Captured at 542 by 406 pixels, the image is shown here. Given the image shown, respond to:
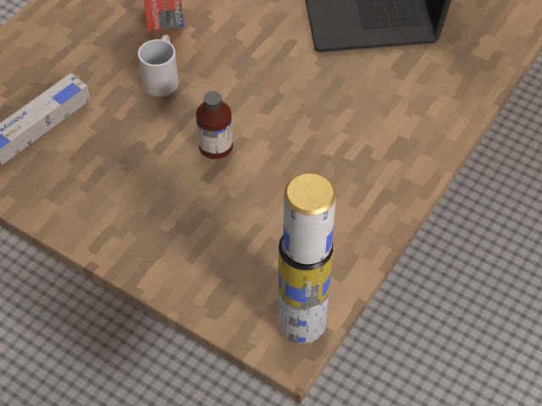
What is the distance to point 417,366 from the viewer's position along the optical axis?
2.179 metres

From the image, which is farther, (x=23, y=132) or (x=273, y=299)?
(x=23, y=132)

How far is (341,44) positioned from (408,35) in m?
0.129

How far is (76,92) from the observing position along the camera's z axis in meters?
1.780

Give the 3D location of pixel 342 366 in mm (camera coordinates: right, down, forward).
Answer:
(154, 353, 2179)

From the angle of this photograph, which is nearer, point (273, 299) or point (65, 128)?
point (273, 299)

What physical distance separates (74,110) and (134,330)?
61.9 cm

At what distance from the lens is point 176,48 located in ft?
6.230

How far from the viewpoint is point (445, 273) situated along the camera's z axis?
231.8 centimetres

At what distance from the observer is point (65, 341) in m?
2.215

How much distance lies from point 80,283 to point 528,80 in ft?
4.191

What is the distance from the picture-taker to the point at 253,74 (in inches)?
73.22

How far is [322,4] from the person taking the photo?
1.952 m

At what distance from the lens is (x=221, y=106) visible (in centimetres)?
167.0

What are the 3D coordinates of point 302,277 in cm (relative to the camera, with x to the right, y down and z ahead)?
(4.3, 10.0, 137.0)

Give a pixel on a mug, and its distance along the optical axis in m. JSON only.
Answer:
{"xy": [158, 67], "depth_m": 1.767}

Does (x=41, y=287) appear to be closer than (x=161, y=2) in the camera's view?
No

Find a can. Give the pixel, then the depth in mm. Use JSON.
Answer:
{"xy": [308, 217], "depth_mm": 1264}

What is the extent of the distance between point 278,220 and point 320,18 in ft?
1.544
